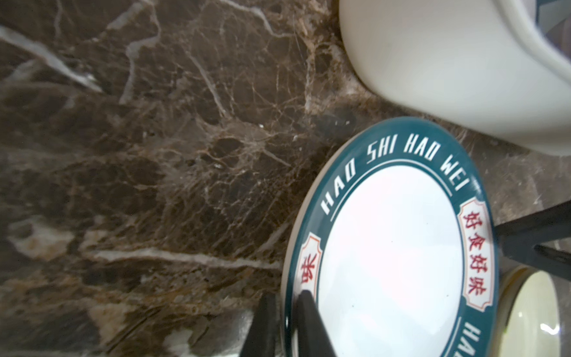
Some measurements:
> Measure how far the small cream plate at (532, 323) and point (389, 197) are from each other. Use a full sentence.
From the small cream plate at (532, 323) to point (389, 197) it is 25.3cm.
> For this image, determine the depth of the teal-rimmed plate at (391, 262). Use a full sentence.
The camera is separated from the teal-rimmed plate at (391, 262) by 13.6cm.
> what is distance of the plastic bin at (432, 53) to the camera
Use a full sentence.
In this image, the depth of the plastic bin at (432, 53) is roughly 9.9cm.
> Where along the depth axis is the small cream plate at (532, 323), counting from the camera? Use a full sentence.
The range from the camera to the small cream plate at (532, 323) is 22.6cm.
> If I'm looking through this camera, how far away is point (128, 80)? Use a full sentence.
From the viewpoint of this photo, point (128, 80) is 9.1cm away.
